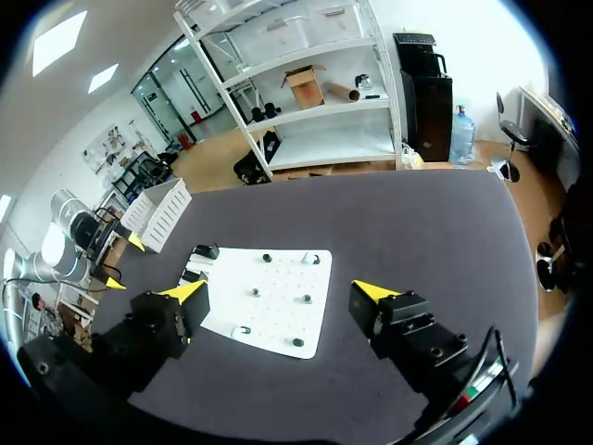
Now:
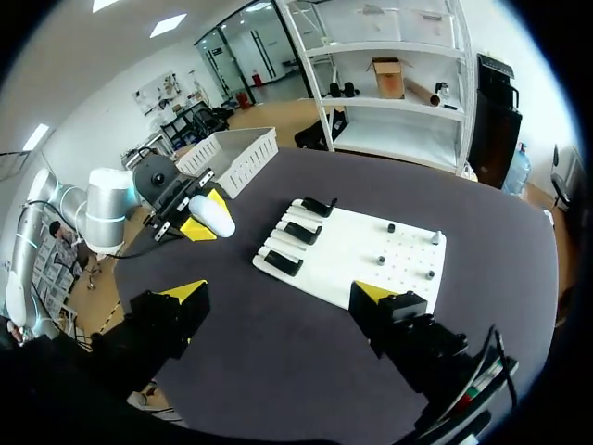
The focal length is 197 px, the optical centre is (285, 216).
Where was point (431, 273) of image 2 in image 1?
[306, 297]
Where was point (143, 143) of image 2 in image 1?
[98, 203]
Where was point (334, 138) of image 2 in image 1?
[269, 161]
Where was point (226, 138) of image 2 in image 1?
[154, 193]
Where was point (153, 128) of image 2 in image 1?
[105, 186]
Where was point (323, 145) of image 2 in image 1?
[260, 170]
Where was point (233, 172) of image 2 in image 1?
[151, 230]
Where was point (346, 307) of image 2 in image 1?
[233, 338]
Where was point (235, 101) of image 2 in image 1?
[178, 143]
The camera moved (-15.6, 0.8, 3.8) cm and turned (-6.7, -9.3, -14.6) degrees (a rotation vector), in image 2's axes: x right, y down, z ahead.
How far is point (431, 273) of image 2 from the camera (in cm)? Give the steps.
In image 1: (306, 297)
Lens distortion: too large to triangulate
Depth ~ 20.7 cm
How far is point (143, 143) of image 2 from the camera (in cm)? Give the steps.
In image 1: (98, 203)
Lens distortion: too large to triangulate
Depth ~ 291.2 cm
